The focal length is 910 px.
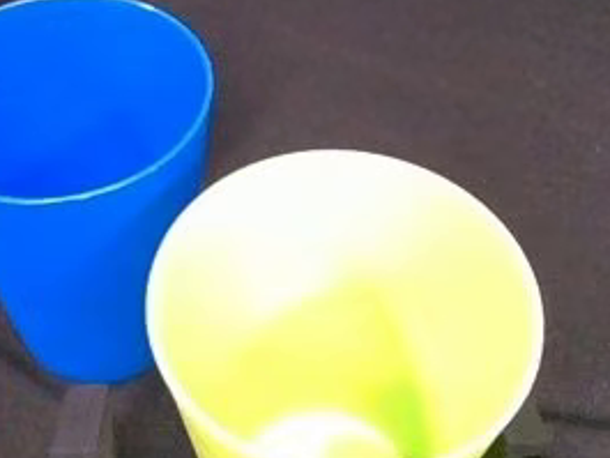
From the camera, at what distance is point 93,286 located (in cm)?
18.7

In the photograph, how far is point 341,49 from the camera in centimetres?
31.7

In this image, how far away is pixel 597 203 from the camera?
277 millimetres

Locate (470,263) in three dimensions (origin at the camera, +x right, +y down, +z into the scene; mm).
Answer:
(30, 6, 172)

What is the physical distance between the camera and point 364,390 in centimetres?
20.6

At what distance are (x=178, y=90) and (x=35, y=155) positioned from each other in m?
0.049

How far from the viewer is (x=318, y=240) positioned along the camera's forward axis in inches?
7.09

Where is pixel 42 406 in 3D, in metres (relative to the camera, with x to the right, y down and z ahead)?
(-0.065, 0.043, 0.226)

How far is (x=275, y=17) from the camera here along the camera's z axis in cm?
32.8

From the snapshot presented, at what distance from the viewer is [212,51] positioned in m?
0.314

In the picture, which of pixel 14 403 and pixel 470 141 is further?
pixel 470 141

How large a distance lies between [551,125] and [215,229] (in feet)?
0.541

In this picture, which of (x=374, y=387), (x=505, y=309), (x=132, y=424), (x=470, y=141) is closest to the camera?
(x=505, y=309)

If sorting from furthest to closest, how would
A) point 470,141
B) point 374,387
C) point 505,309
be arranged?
point 470,141 > point 374,387 > point 505,309

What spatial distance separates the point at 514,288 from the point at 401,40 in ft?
0.572

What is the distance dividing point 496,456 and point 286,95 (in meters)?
0.163

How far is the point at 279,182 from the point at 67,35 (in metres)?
0.072

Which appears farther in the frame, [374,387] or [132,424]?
[132,424]

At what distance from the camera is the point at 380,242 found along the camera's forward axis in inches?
7.12

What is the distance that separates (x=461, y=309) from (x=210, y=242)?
49 millimetres

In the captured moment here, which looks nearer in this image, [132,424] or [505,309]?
[505,309]

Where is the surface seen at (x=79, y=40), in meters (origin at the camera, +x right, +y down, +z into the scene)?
(-0.053, -0.044, 0.206)

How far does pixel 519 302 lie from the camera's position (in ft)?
0.541
